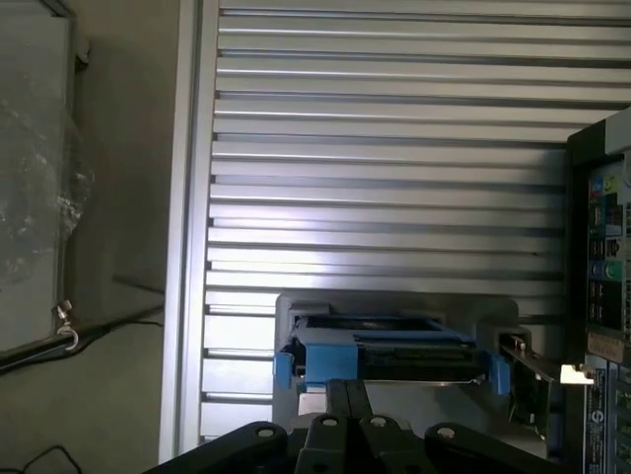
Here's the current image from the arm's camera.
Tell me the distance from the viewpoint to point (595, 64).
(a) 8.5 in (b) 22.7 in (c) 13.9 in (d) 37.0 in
c
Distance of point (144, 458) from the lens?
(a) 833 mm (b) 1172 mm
b
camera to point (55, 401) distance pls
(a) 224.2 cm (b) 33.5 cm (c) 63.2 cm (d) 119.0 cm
d
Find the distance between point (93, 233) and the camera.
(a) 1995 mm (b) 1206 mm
b
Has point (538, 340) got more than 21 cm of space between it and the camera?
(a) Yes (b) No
a
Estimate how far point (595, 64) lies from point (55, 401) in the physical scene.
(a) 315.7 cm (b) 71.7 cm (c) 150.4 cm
c
